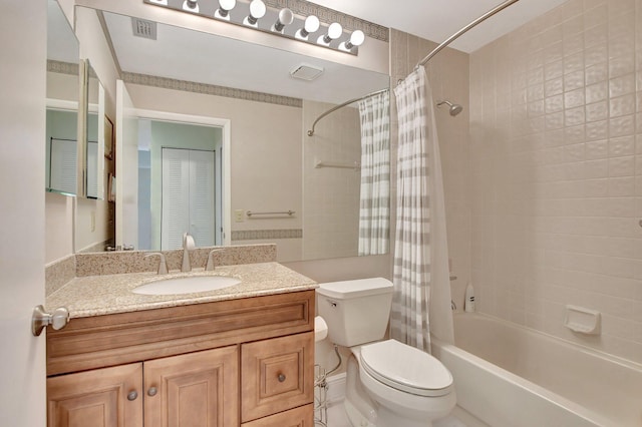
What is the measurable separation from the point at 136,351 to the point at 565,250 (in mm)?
2304

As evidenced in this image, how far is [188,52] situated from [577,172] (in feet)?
7.56

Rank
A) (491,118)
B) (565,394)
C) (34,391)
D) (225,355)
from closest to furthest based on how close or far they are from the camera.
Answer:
1. (34,391)
2. (225,355)
3. (565,394)
4. (491,118)

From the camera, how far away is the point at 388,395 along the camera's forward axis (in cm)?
134

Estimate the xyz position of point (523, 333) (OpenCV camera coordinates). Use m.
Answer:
(1.37, 0.82, 2.09)

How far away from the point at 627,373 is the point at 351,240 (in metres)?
1.59

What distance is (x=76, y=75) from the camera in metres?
1.19

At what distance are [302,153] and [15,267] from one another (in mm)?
1423

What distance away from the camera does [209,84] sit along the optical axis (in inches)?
62.3

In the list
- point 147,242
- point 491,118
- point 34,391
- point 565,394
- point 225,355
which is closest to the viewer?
point 34,391

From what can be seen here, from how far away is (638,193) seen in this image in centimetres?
161

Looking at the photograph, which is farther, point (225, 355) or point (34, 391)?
point (225, 355)

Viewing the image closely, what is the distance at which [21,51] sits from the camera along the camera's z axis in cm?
61

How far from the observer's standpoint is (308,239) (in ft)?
6.12

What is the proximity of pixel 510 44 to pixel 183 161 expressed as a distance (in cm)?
237

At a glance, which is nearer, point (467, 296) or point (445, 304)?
point (445, 304)

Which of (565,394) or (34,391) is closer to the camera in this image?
(34,391)

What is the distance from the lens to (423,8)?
6.33 ft

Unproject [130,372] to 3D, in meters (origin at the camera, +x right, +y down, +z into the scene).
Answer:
(-0.59, 0.49, 0.95)

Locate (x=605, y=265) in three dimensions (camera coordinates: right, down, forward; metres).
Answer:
(1.60, 0.29, 1.73)

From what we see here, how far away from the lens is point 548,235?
1.99 meters

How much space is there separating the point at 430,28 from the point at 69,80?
6.98ft

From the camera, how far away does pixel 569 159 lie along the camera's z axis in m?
1.89
